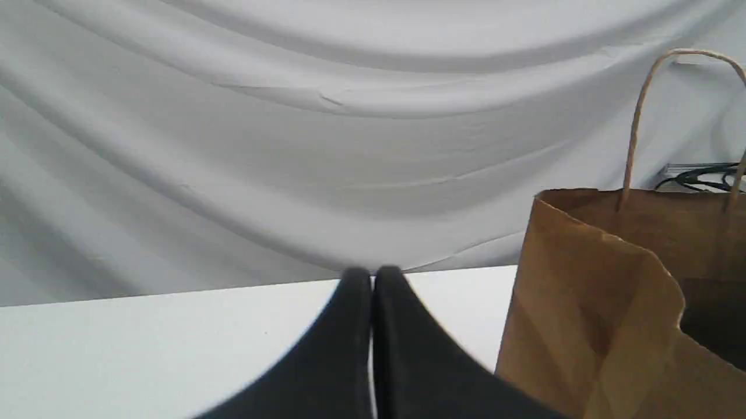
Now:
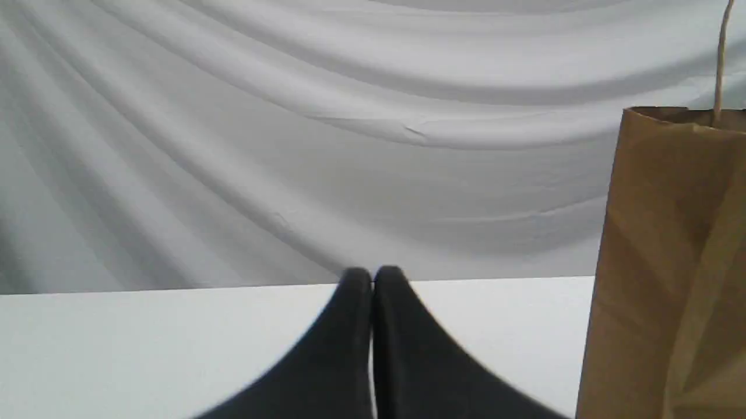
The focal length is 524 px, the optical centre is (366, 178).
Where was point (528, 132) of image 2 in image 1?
[447, 100]
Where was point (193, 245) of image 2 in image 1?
[93, 220]
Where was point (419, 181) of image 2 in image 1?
[337, 150]
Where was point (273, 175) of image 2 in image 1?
[180, 146]
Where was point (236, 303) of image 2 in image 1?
[136, 321]
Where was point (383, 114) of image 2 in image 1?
[298, 82]
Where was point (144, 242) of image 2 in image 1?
[36, 220]
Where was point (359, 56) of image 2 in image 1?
[271, 20]
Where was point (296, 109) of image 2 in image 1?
[202, 76]
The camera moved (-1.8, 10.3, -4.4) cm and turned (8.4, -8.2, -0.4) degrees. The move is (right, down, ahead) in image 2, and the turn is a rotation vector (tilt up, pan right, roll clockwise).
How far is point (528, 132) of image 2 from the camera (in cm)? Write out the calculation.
In image 1: (447, 100)
Lens distortion: small
Without the rotation = (447, 100) rotated by (-8.4, 8.2, 0.4) degrees = (525, 177)
Parallax in y = 177 − 132 = 45 px
Pixels from centre = 177 − 178 = -1 px
Depth = (focal length × move down − pixels from centre × move ahead) / parallax = (524 × 10.3 − (-1) × (-4.4)) / 45 = (5397.2 − 4.4) / 45 = 5392.8 / 45 = 119.8 cm
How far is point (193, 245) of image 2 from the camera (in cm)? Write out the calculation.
In image 1: (93, 220)
Lens distortion: small
Without the rotation = (93, 220) rotated by (-8.4, 8.2, 0.4) degrees = (177, 292)
Parallax in y = 292 − 245 = 47 px
Pixels from centre = 292 − 178 = 114 px
Depth = (focal length × move down − pixels from centre × move ahead) / parallax = (524 × 10.3 − 114 × (-4.4)) / 47 = (5397.2 − (-501.6)) / 47 = 5898.8 / 47 = 125.5 cm
